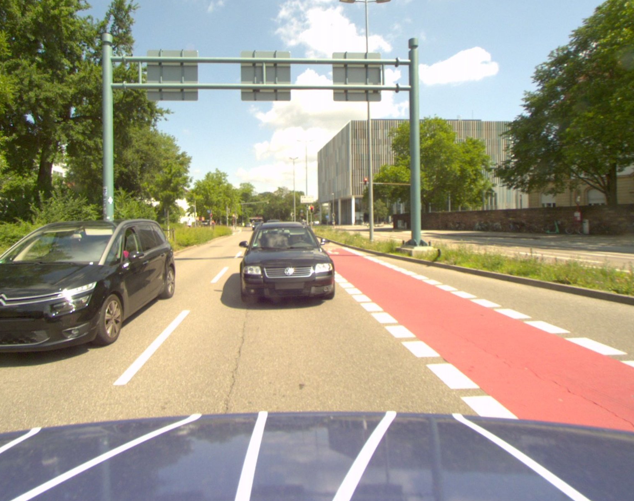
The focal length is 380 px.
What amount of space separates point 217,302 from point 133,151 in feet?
102

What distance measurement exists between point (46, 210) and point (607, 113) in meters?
33.9

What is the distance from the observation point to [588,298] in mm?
7404

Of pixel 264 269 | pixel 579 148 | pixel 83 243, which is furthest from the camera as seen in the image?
pixel 579 148

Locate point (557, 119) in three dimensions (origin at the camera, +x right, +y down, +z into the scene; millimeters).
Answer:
(16470, -9331, 28797)

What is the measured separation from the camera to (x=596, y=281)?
852cm

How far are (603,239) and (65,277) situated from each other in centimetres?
3113

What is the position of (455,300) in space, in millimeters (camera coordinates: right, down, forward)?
(2518, 913, 7734)

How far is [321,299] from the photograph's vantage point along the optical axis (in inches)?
254

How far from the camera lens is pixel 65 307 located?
3960 mm

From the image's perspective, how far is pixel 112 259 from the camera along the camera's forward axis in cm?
588

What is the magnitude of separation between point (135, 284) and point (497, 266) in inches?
330

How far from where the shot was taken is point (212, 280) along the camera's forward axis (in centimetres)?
1029

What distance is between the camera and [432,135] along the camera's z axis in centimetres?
5519

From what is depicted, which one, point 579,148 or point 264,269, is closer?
point 264,269

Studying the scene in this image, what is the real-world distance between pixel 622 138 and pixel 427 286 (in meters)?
22.2

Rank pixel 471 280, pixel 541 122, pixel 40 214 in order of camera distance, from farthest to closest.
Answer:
pixel 541 122 → pixel 40 214 → pixel 471 280

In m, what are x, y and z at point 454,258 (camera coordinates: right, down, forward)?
(4.04, 0.19, 12.38)

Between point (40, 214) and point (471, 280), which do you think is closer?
point (471, 280)

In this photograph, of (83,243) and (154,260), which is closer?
(83,243)

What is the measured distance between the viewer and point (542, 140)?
3020cm

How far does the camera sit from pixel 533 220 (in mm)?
37329

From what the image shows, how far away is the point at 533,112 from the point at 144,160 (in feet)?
109
